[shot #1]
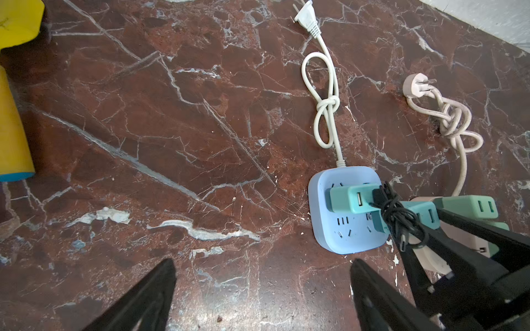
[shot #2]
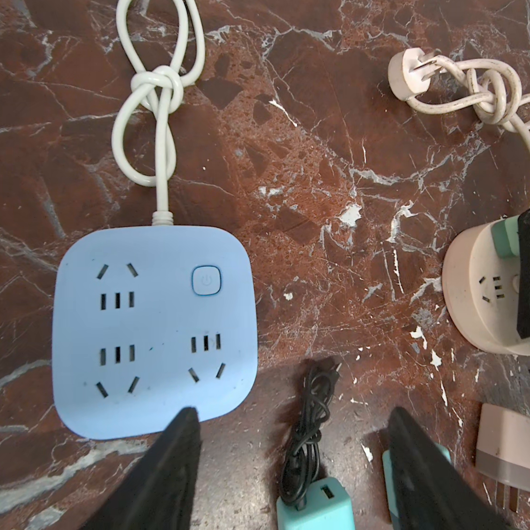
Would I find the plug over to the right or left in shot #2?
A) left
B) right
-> B
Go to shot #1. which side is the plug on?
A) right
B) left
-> A
